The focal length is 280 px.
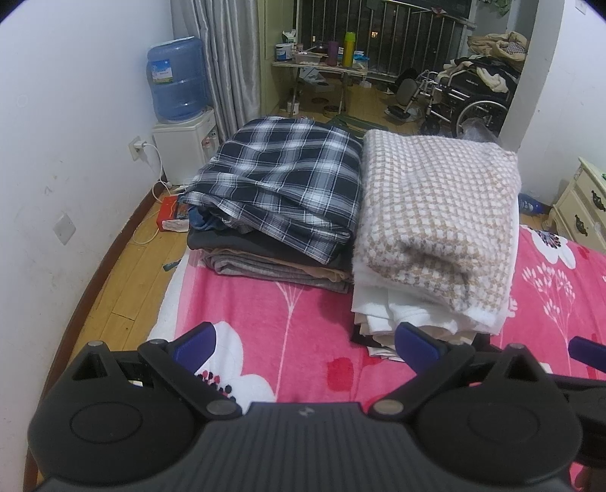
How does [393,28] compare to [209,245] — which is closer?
[209,245]

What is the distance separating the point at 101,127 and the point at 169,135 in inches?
17.04

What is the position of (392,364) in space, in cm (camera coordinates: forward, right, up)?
(37.3, 12.5, -14.7)

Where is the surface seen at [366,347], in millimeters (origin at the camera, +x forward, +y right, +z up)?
(386, 88, -123)

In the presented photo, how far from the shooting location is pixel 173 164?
1406mm

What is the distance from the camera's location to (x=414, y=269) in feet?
0.924

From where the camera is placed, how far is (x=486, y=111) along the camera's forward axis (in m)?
1.524

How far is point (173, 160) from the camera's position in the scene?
4.548 ft

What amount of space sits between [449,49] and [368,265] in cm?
335.9

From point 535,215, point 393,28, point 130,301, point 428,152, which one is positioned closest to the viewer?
point 428,152

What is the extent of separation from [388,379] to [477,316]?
6.02 inches

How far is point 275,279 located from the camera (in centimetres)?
43.5

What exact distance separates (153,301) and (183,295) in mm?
664

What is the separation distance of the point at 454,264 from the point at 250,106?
1631mm

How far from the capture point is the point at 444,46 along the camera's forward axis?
2.171 m

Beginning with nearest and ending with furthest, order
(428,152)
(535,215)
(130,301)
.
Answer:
1. (428,152)
2. (130,301)
3. (535,215)

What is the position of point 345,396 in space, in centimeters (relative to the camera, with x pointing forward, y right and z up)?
(34.7, 5.5, -18.0)

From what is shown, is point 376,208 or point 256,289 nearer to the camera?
point 376,208

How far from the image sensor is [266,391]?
0.344m

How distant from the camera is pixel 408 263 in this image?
277 millimetres

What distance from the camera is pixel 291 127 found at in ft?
1.548

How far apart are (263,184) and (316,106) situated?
2262mm

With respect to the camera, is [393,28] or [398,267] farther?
[393,28]
